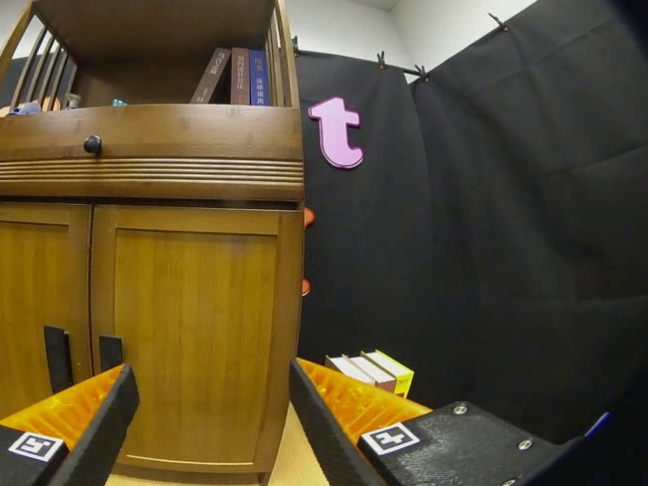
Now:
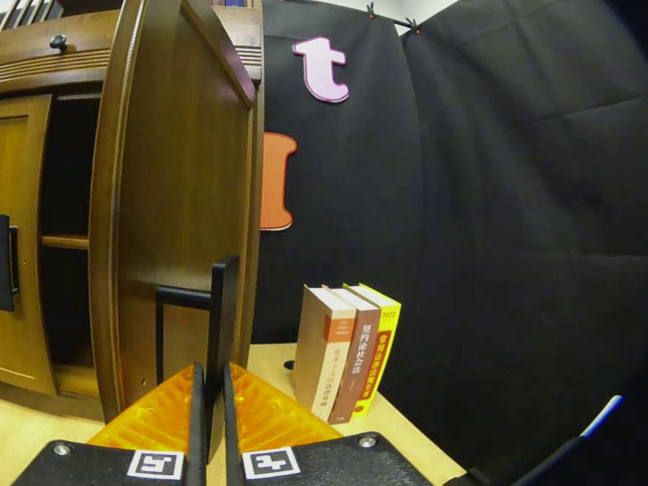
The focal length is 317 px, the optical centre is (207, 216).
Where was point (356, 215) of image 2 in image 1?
[370, 278]
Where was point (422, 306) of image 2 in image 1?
[432, 365]
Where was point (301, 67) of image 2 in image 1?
[317, 132]
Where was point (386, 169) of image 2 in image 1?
[399, 231]
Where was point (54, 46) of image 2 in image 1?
[88, 148]
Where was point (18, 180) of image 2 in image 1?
[65, 290]
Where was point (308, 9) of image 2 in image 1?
[321, 64]
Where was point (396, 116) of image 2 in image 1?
[408, 176]
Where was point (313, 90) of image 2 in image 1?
[329, 156]
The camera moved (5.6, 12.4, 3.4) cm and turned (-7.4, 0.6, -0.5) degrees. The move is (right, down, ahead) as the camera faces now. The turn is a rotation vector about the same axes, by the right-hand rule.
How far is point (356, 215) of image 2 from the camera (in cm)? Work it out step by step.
In image 1: (370, 278)
Lens distortion: too large to triangulate
Estimated depth ≈ 97.1 cm
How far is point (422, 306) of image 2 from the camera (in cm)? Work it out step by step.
In image 1: (432, 365)
Lens distortion: too large to triangulate
Estimated depth ≈ 89.6 cm
